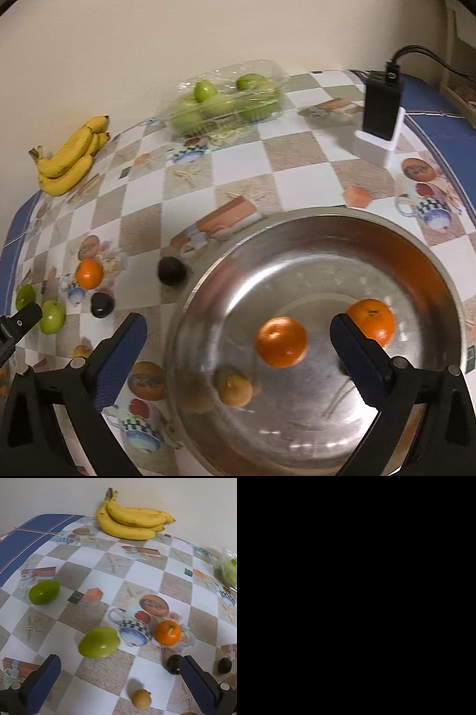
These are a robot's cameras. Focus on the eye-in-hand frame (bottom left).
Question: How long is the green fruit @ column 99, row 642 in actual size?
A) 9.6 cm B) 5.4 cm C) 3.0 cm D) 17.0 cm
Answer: B

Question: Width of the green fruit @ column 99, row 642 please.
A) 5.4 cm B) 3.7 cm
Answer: B

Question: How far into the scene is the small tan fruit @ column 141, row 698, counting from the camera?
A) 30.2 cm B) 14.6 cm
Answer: B

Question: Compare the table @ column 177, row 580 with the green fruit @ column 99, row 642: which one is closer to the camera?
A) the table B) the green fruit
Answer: B

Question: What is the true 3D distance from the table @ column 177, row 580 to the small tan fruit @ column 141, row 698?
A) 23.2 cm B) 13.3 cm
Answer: A

